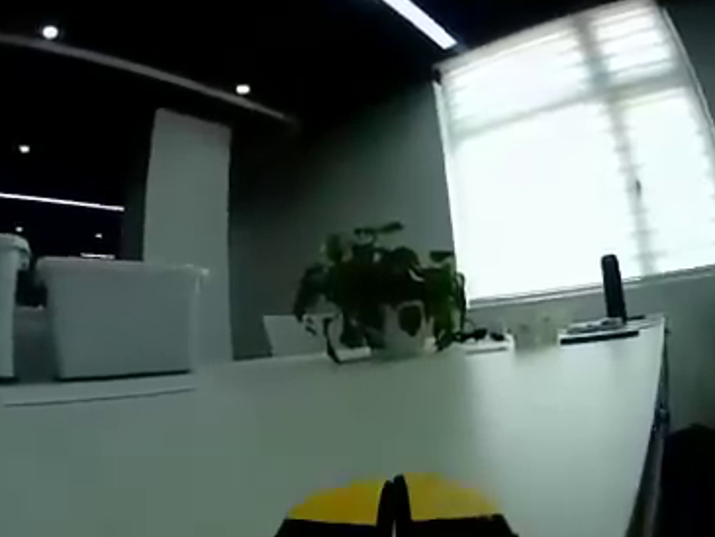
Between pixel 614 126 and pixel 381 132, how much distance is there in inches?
65.87

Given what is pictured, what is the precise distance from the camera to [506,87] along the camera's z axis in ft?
7.829

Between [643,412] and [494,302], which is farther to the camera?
[494,302]

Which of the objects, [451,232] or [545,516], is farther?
[451,232]

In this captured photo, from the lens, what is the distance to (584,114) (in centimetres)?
204.6

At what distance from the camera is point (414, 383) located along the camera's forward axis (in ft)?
1.780

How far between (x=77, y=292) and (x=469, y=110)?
252.7cm

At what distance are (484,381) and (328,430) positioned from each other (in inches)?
9.75

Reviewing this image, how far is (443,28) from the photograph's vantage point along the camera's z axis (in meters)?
2.250

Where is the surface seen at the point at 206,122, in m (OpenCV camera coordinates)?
(-1.290, -1.223, 3.176)

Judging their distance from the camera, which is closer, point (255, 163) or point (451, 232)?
point (451, 232)

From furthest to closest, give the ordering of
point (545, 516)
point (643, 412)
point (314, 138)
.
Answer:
point (314, 138)
point (643, 412)
point (545, 516)

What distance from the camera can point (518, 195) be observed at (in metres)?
2.300

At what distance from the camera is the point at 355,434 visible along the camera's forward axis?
295 millimetres

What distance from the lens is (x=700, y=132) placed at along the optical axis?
5.213 feet

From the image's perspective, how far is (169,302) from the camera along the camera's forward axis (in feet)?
2.748

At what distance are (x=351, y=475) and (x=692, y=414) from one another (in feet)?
7.112

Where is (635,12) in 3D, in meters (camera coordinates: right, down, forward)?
(1.724, -1.663, 1.805)

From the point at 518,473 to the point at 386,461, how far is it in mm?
79

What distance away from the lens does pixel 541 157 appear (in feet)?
7.266

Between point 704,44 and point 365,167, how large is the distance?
101.19 inches

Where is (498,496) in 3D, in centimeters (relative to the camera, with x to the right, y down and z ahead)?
(5.8, 9.7, 14.9)

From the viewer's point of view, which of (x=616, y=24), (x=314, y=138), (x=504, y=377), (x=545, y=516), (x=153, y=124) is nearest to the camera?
(x=545, y=516)
